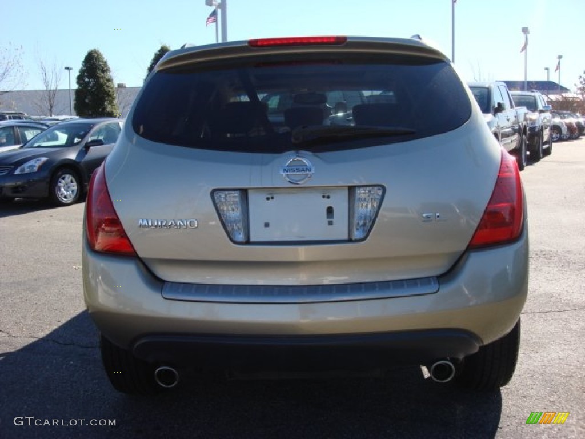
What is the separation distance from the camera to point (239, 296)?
249 cm

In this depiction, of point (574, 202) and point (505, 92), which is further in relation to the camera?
point (505, 92)

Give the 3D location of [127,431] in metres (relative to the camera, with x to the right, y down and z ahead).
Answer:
(-0.79, 1.01, 2.97)

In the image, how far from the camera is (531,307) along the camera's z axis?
4.68 m

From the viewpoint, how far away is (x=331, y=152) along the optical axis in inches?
99.7

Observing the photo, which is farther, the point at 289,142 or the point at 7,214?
the point at 7,214

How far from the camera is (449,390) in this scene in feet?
10.9

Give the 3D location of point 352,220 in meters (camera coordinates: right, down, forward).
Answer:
(0.24, 0.00, 2.50)

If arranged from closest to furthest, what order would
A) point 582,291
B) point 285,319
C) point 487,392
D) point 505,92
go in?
point 285,319 < point 487,392 < point 582,291 < point 505,92

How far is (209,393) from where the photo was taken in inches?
133

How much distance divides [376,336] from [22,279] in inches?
176

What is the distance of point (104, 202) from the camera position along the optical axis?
2678 mm

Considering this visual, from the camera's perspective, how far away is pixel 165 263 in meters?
2.58

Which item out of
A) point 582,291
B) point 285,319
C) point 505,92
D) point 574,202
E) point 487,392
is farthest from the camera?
point 505,92

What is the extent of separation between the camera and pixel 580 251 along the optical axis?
21.2 ft

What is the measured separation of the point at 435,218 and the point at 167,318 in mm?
1149

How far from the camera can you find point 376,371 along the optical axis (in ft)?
8.60

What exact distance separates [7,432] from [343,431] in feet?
5.30

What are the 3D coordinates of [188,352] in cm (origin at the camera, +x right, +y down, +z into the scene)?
(-43, 54, 254)

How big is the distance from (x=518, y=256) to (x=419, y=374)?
1222 millimetres

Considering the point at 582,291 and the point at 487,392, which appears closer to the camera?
the point at 487,392

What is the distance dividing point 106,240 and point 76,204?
9.01m

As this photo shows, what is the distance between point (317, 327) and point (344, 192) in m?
0.55
